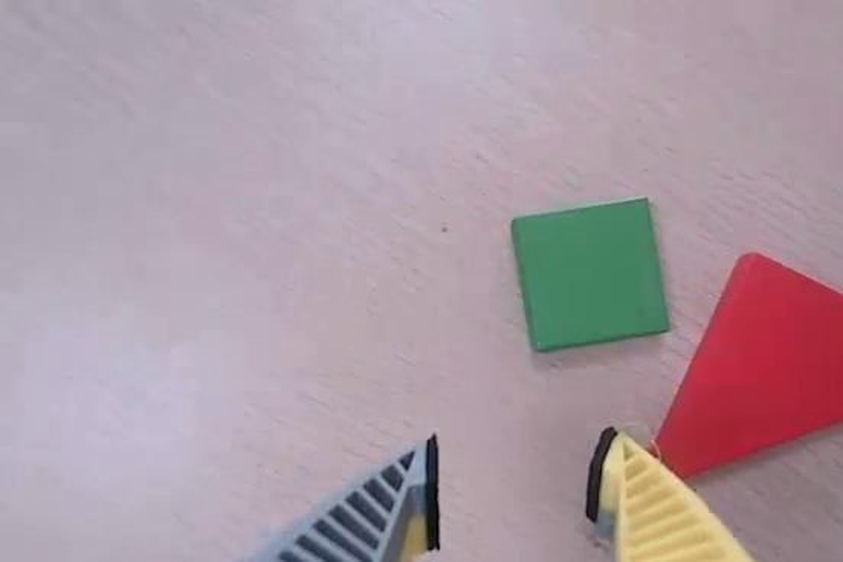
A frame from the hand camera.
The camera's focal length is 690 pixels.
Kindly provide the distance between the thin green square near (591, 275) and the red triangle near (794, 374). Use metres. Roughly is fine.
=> Approximately 0.06 meters
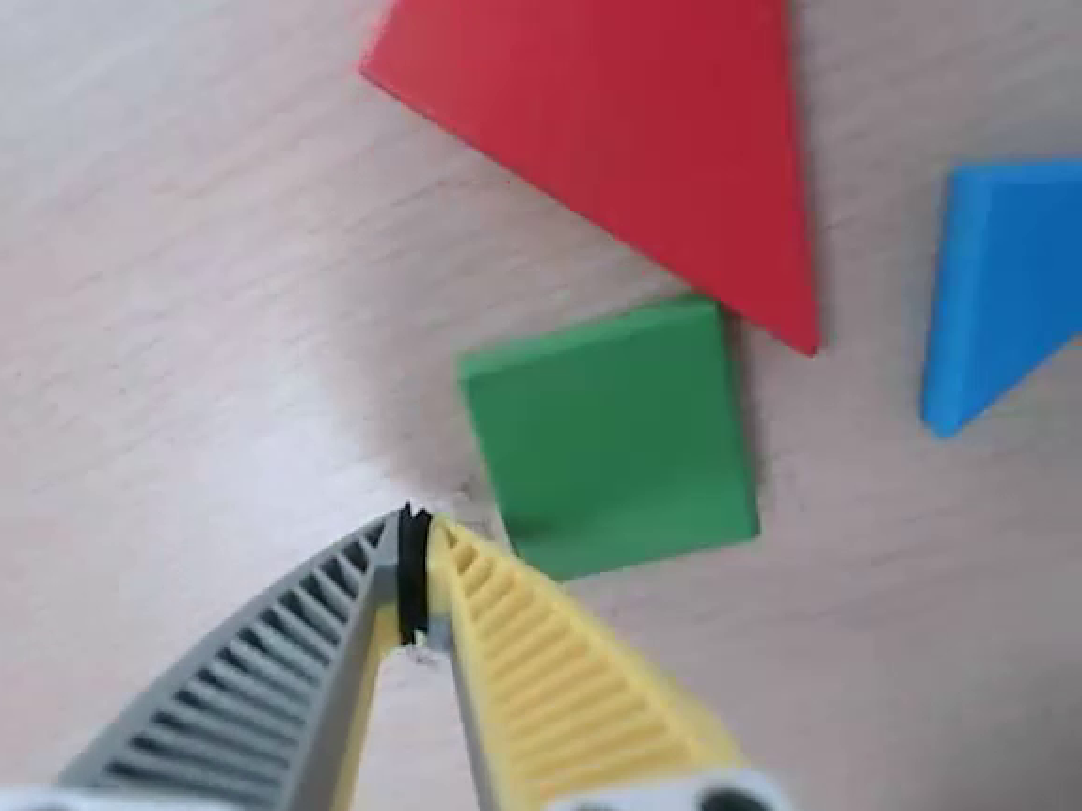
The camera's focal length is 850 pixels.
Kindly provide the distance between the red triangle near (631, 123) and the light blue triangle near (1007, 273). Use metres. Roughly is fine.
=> Approximately 0.05 meters
